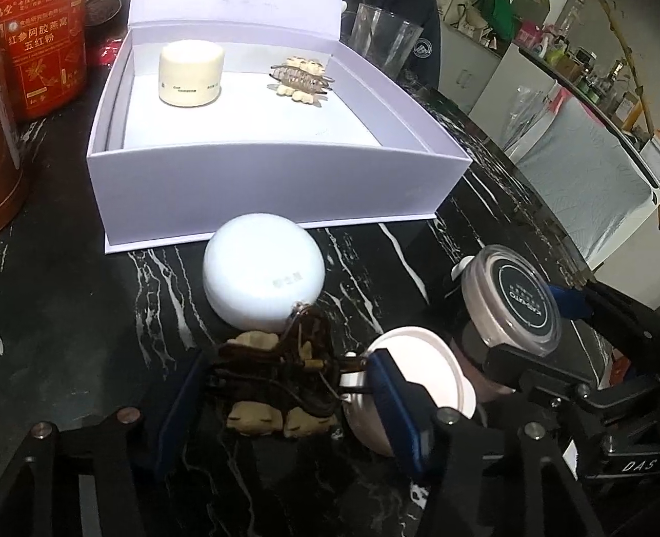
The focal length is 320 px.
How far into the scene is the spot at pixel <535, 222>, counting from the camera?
roughly 33.0 centimetres
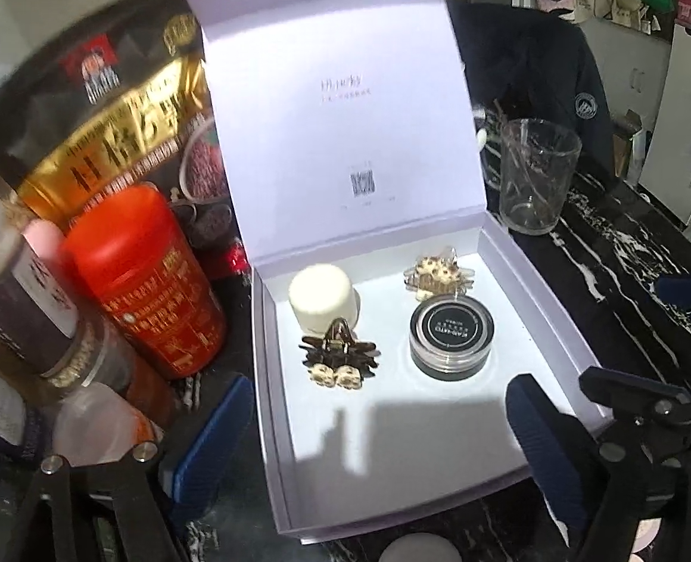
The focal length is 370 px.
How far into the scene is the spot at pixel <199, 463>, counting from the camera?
roughly 7.9 centimetres
